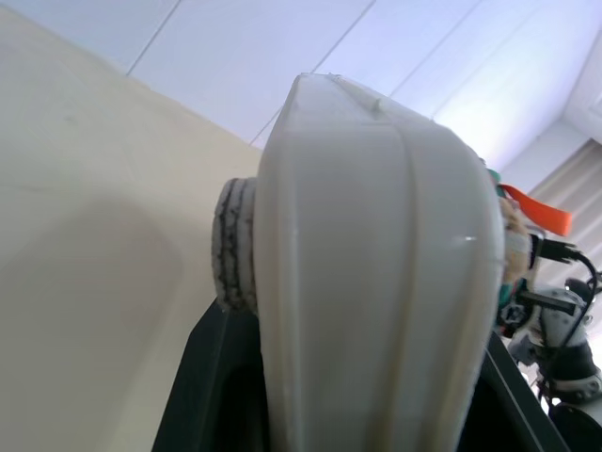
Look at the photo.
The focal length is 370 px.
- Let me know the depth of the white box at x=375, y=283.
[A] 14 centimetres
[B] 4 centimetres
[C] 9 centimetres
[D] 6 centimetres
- D
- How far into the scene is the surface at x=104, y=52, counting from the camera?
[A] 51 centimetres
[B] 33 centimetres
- A
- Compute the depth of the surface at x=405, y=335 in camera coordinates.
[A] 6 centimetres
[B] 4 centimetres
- A
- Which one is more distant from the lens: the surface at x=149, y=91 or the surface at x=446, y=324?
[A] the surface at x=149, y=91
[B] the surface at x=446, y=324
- A
